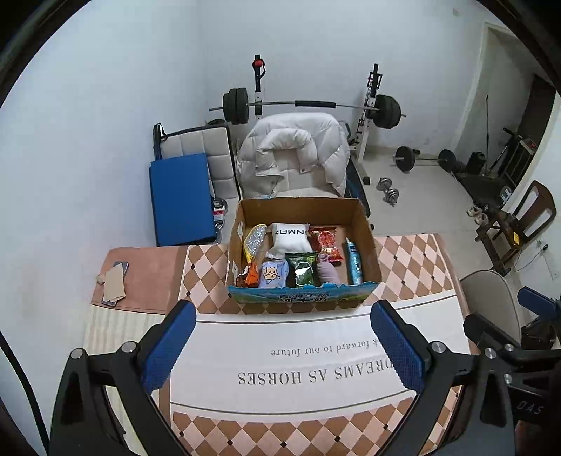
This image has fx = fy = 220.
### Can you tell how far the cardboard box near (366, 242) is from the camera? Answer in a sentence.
It's 504 mm away.

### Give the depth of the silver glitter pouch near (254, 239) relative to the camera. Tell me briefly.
Depth: 558 mm.

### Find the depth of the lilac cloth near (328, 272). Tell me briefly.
Somewhere near 492 mm.

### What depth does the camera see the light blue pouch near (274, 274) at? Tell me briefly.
About 500 mm.

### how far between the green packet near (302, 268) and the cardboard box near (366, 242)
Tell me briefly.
Just about 173 mm.

